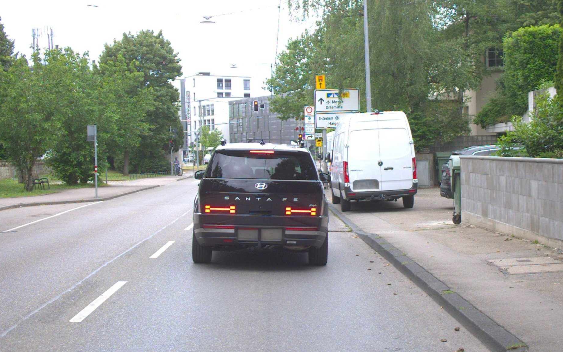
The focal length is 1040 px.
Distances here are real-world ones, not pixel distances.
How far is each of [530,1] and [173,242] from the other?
3003 cm

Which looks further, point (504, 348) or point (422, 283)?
point (422, 283)

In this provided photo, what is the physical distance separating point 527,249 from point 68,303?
22.6 feet

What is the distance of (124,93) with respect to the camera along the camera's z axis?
5882cm

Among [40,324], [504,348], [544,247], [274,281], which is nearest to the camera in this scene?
[504,348]

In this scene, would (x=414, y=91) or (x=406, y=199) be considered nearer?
(x=406, y=199)

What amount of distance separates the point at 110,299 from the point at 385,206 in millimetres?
19741

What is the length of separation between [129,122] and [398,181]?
34.0 m

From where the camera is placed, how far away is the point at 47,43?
147ft

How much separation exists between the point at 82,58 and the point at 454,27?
19.8 m

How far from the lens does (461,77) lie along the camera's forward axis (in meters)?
42.2

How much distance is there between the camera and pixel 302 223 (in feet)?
43.9

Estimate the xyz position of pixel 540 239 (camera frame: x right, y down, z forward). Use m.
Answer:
(3.81, 0.92, 15.29)

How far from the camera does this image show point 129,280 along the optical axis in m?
12.5

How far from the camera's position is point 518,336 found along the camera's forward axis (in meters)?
8.30

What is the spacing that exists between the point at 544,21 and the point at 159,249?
30463 millimetres

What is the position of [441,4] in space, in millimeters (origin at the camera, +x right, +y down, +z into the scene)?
(6717, -7144, 43476)

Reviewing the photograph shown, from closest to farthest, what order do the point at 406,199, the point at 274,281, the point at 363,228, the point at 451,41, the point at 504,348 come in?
1. the point at 504,348
2. the point at 274,281
3. the point at 363,228
4. the point at 406,199
5. the point at 451,41

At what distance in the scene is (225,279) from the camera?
1293cm

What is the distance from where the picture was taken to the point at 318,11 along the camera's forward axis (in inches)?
1762

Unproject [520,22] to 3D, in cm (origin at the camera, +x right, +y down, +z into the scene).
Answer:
(1027, -655, 4471)

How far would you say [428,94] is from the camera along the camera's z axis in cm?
4288

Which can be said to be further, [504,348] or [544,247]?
[544,247]
